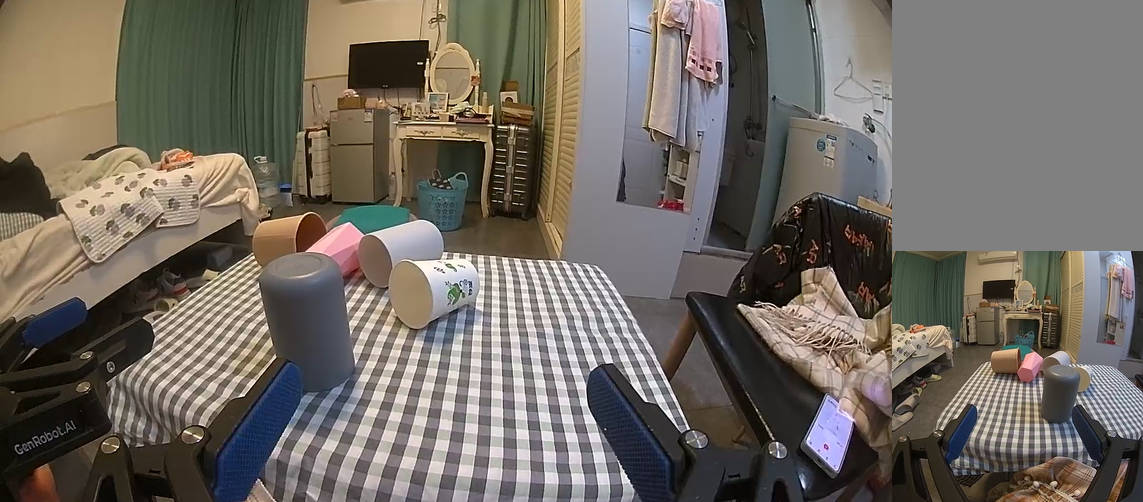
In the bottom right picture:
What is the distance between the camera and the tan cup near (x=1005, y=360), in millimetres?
410 mm
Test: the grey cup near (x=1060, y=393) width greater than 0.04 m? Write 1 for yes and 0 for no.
1
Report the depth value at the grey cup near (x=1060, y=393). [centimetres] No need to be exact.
23 cm
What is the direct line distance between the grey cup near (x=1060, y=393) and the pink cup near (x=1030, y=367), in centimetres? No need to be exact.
17 cm
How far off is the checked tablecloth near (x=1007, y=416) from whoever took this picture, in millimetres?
266 mm
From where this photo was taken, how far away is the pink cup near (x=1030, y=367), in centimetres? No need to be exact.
39 cm
